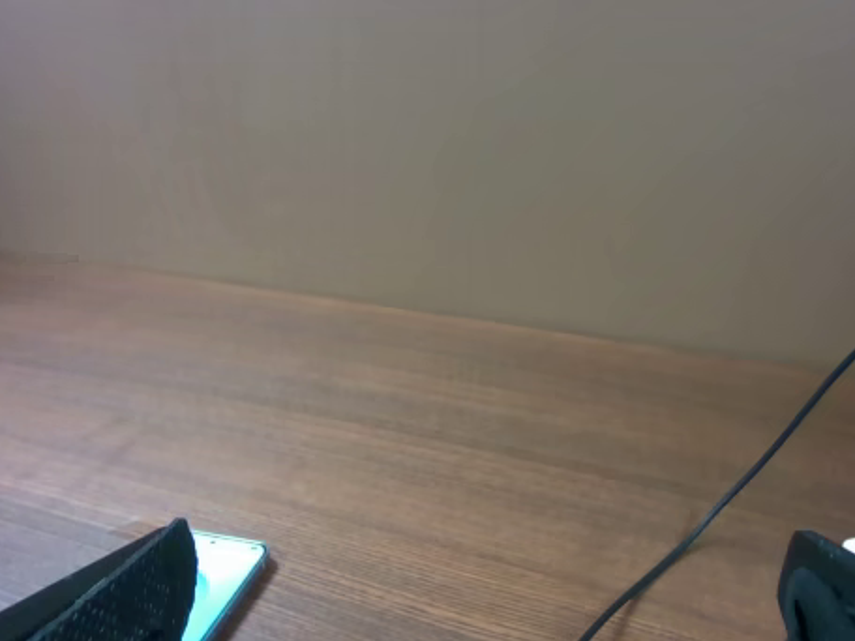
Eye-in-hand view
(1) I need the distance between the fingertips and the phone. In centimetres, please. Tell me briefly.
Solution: roughly 28.9 cm
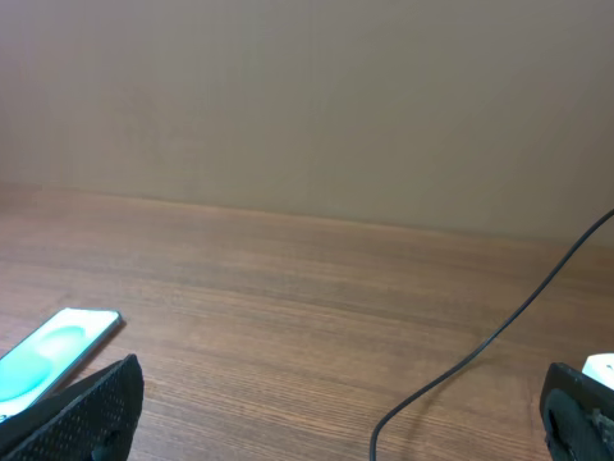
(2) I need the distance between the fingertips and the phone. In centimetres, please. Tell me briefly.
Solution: roughly 37.1 cm
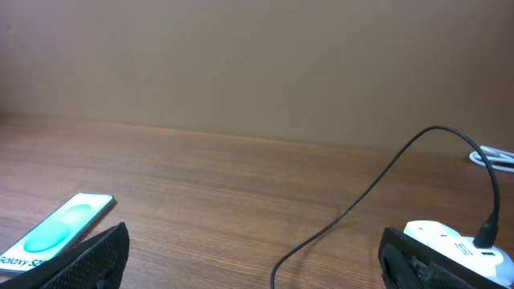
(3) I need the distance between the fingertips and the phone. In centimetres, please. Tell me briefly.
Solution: roughly 36.7 cm
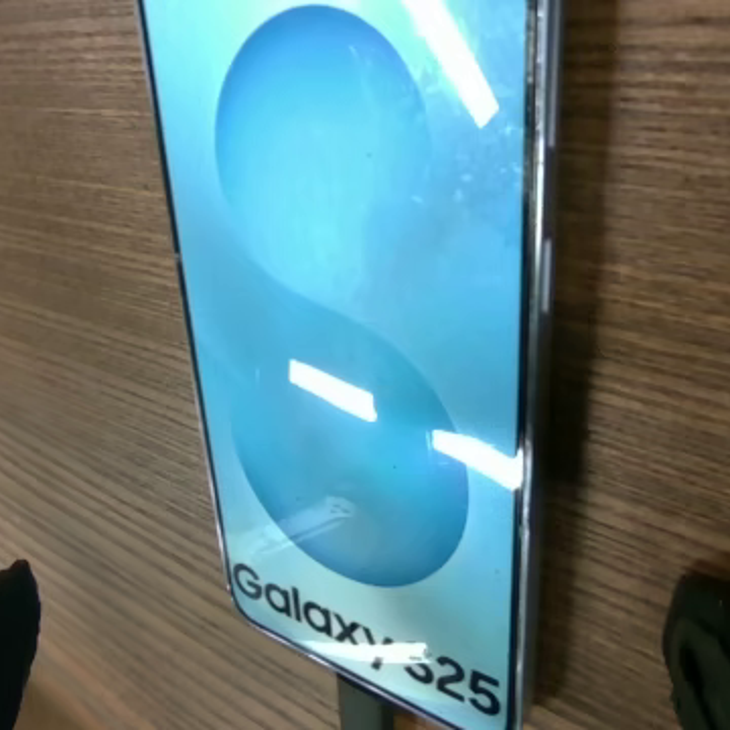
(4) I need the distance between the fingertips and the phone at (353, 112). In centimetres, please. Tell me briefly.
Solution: roughly 7.0 cm
